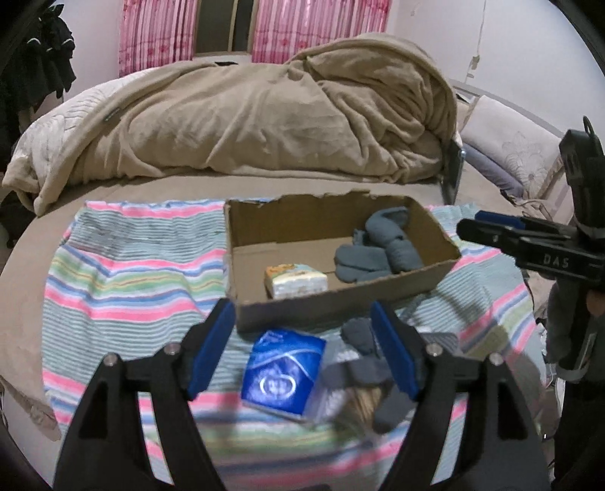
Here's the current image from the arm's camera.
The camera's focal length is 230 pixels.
Question: Can you tell how far the surface at (258, 225) is from the camera in inches? Answer in JSON.
Answer: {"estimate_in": 10.3}

Question: how far away is the surface at (388, 165) from the surface at (293, 389)
Answer in inches. Answer in JSON.
Answer: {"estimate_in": 21.0}

Question: Answer this for the image: the surface at (293, 389) closer to the camera than the surface at (231, 185)? Answer in JSON.
Answer: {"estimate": true}

Question: delta depth the surface at (180, 132) vs the surface at (133, 357) in inches? Answer in JSON.
Answer: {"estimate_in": 7.9}

